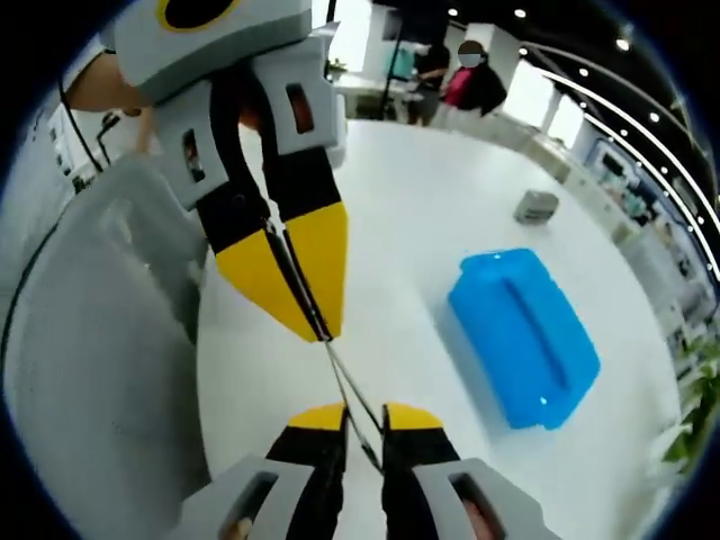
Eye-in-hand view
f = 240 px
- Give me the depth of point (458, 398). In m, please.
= 0.178
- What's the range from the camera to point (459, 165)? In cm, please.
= 48.9
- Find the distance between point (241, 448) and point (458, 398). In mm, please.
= 181
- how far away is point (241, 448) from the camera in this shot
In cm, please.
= 13.2
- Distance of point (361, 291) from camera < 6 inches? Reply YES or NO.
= NO.
